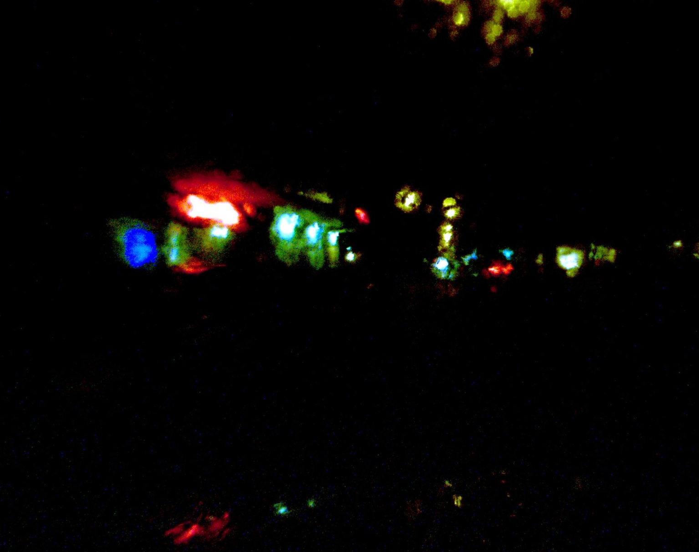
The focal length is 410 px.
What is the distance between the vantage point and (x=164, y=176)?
10.7 meters

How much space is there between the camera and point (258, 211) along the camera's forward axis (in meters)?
16.8

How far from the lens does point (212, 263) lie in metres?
15.9

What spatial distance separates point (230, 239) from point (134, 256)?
4870 millimetres

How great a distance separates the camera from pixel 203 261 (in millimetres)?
14621

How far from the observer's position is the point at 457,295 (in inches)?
777

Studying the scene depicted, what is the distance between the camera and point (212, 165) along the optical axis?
1198 cm

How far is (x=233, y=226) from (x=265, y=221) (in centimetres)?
281

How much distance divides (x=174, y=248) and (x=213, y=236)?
2.82 m

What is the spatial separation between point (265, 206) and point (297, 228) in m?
5.27

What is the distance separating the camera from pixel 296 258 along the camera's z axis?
20920 mm

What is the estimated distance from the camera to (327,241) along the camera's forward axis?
26.0 metres

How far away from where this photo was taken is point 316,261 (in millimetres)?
24024

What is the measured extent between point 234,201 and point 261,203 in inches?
33.5

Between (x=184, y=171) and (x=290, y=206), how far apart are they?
5.94m

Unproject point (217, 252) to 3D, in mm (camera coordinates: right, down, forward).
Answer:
(-4222, -793, 15299)

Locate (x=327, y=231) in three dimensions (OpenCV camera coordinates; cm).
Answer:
(-112, -264, 2514)

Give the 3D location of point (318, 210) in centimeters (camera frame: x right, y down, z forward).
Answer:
(-111, -269, 1754)
